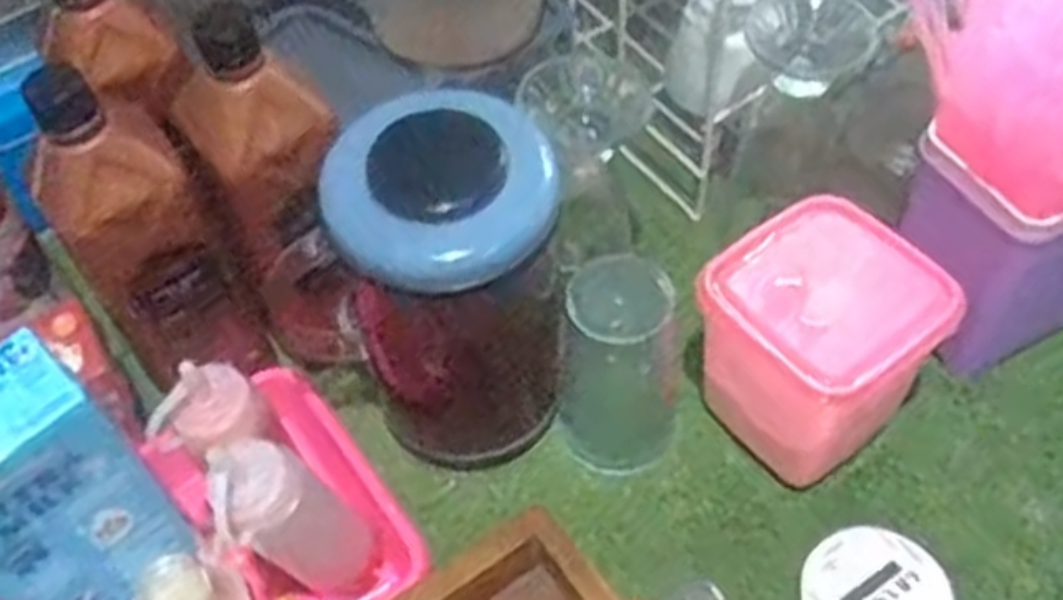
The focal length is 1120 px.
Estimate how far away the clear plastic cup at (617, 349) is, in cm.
66.2
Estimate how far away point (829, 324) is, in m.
0.598
